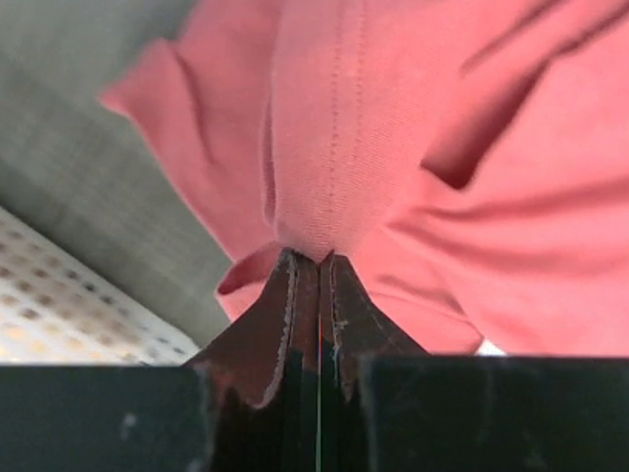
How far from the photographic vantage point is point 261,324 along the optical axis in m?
0.10

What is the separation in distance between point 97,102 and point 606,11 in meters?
0.21

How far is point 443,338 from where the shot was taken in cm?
28.5

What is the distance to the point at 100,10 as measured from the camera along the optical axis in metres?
0.25

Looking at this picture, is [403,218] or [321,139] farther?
[403,218]

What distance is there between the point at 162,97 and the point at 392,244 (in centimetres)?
11.4

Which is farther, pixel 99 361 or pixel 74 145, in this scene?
pixel 74 145

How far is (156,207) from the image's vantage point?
29.3 cm

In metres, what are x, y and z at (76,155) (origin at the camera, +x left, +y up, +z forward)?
(0.113, 0.038, 0.286)

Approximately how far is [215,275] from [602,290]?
17.9 centimetres

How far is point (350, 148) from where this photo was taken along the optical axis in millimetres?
144

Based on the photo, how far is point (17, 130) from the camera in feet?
0.94

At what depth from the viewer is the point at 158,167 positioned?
0.927ft

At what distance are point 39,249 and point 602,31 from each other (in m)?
0.26

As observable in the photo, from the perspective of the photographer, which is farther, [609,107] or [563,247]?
[563,247]

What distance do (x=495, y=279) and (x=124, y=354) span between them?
0.17m

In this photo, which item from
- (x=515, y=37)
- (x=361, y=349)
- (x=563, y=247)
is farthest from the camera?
(x=563, y=247)

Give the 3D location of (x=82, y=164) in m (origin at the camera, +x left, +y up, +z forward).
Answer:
(0.110, 0.034, 0.288)

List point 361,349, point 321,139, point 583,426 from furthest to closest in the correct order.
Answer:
point 321,139 → point 361,349 → point 583,426

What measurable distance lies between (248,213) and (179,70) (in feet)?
0.22

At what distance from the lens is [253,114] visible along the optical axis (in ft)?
0.79

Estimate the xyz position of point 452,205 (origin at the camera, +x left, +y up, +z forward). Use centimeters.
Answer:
(-5.6, 1.2, 24.6)

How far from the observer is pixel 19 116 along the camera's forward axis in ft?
0.92
